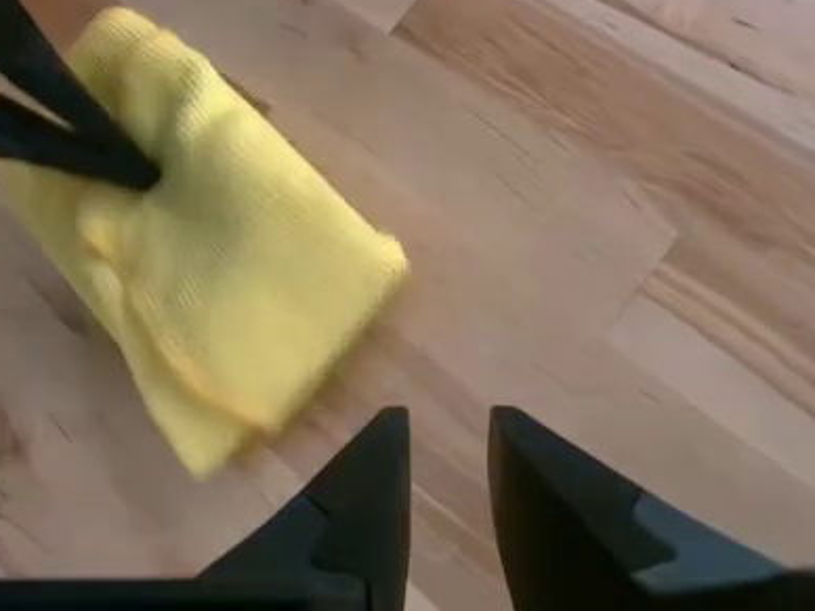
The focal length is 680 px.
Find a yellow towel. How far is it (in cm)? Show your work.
Position in the image: (236, 276)
Edges: (100, 316), (275, 132)
Size in pixels = sqrt((275 - 100)^2 + (316 - 132)^2) = 254 px
True size: about 8.6 cm
Distance from the camera = focal length * true size / size in pixels = 680 * 8.6 / 254 = 23.0 cm
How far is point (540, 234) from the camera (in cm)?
20.5
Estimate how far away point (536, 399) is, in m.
0.195
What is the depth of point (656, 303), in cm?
19.2
